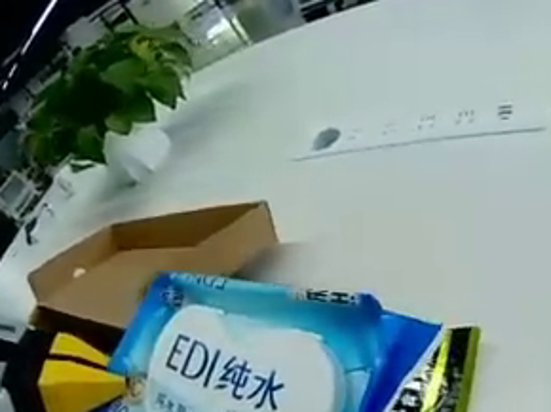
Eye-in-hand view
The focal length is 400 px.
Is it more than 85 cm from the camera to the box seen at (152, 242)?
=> nope
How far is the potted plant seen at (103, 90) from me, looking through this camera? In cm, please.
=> 64.7 cm
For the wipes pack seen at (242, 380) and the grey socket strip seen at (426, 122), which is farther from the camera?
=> the grey socket strip
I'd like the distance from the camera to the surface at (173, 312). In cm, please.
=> 20.1 cm
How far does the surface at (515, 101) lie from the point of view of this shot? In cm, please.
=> 34.2 cm
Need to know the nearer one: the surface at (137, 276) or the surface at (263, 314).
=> the surface at (263, 314)
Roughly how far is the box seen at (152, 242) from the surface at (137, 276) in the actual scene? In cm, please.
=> 9.4 cm
